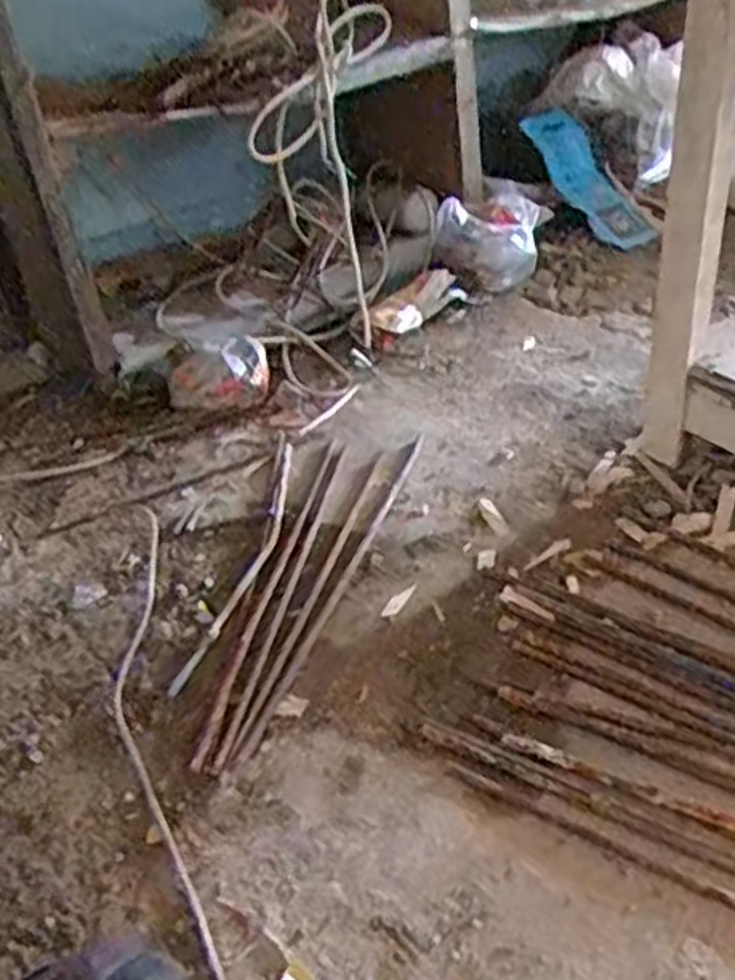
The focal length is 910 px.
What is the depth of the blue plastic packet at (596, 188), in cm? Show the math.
Endpoints: (537, 113), (634, 248)
Actual size ≈ 33.0 cm
Size in pixels = √((634 − 537)² + (248 − 113)²) = 166 px
Distance = focal length × actual size ÷ size in pixels = 910 × 33.0 ÷ 166 = 180.9 cm
